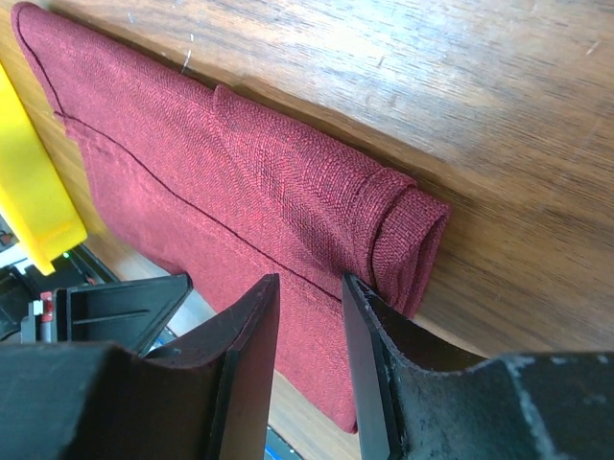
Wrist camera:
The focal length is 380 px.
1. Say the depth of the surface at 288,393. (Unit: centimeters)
28.8 cm
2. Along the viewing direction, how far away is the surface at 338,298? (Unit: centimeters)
16.1 cm
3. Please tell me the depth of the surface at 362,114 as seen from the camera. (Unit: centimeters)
11.0 cm
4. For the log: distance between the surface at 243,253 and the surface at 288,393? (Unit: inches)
5.8 in
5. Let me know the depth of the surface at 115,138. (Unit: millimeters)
217 mm
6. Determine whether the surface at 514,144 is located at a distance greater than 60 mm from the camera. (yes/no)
Yes
